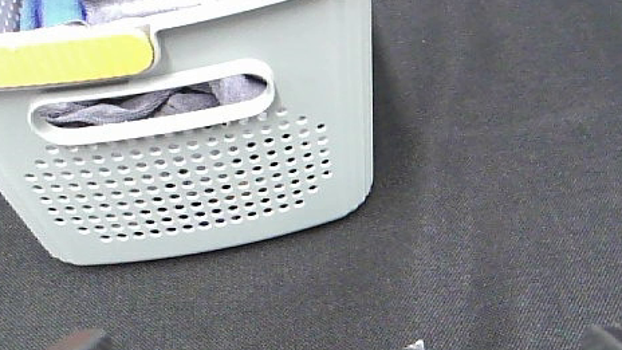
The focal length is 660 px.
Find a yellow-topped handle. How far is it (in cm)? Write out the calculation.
Position in the image: (39, 55)
Endpoints: (35, 29), (39, 87)
Apparent size = sqrt((39 - 35)^2 + (87 - 29)^2) = 58 px
Physical size ≈ 2.6 cm
Distance from the camera = focal length * physical size / apparent size = 660 * 2.6 / 58 = 29.6 cm
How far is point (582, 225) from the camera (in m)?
0.441
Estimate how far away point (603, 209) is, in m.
0.449
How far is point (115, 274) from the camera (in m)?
0.446
